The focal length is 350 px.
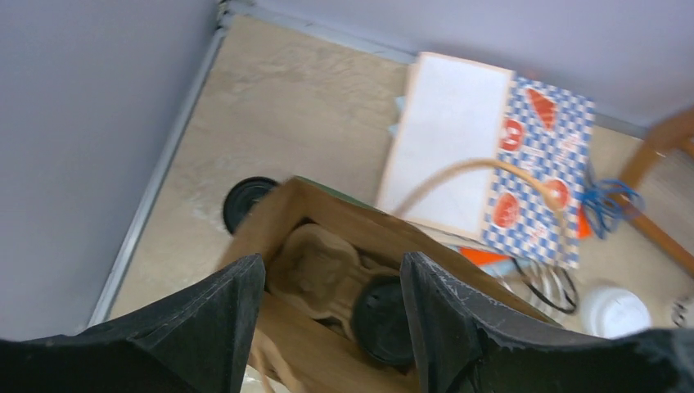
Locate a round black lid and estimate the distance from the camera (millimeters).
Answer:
[383, 321], 353 millimeters

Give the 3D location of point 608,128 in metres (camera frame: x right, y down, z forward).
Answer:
(0.429, -0.120, 0.583)

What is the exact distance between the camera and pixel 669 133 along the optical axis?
0.524 m

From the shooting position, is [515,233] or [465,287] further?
[515,233]

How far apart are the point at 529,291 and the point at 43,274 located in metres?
0.608

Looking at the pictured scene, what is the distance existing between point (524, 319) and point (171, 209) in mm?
494

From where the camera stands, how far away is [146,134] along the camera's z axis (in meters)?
0.482

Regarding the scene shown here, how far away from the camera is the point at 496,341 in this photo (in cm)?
6.1

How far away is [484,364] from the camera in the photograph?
6.7 centimetres

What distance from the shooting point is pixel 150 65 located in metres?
0.450

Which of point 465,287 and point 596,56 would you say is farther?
point 596,56

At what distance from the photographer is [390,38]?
0.565 metres

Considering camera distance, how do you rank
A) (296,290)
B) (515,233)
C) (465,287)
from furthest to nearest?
1. (515,233)
2. (296,290)
3. (465,287)

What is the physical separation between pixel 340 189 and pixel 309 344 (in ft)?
0.751

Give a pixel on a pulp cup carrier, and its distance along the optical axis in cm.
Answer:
(315, 266), 45.4 cm

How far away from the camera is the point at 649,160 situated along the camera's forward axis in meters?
0.529

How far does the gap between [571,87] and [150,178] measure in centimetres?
65.9

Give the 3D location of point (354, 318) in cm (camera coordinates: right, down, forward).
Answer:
(0.3, 12.2, 36.2)

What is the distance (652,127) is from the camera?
0.581 metres
